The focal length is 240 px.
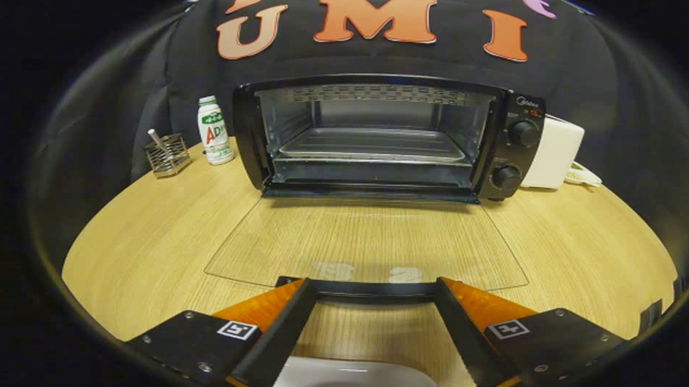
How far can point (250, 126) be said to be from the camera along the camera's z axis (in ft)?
0.849

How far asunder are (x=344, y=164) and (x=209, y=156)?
14.10 inches

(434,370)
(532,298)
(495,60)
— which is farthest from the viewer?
(495,60)

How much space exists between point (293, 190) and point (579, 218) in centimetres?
45.4

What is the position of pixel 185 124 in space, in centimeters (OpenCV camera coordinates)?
(-69.5, -34.3, 80.8)

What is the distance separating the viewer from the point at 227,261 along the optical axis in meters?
0.241

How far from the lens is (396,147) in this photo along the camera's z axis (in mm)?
316

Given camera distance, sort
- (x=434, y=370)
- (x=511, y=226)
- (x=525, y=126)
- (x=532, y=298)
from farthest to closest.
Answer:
(x=511, y=226), (x=525, y=126), (x=532, y=298), (x=434, y=370)

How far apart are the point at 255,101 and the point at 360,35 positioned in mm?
538

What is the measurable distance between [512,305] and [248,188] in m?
0.404

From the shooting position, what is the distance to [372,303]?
0.183 m

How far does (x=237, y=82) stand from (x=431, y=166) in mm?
764

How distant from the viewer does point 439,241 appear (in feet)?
0.805

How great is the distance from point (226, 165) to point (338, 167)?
0.329 metres

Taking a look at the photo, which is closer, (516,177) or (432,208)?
(516,177)

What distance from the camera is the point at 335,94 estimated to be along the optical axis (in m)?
0.228

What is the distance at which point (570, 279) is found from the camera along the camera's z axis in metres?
0.156

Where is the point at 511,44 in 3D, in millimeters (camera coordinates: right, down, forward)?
(491, -556, 449)

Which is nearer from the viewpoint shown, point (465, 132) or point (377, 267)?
point (377, 267)

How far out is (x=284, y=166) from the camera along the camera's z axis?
31.9cm

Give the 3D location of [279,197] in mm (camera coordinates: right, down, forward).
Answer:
(-91, 6, 324)

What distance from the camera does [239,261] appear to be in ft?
0.791

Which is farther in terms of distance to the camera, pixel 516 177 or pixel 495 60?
pixel 495 60
